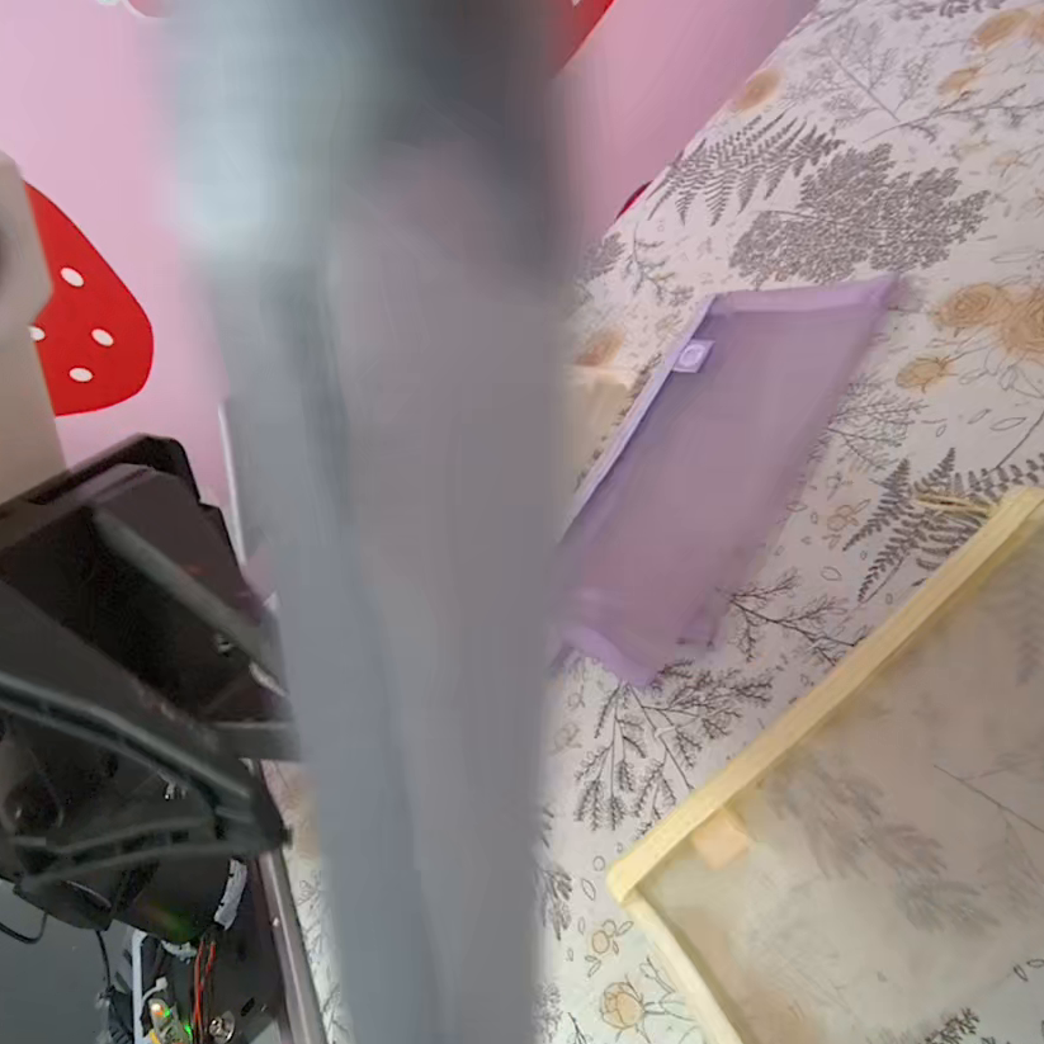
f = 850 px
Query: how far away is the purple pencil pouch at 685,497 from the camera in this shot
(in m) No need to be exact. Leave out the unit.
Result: 0.45
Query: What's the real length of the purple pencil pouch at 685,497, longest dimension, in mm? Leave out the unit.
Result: 225
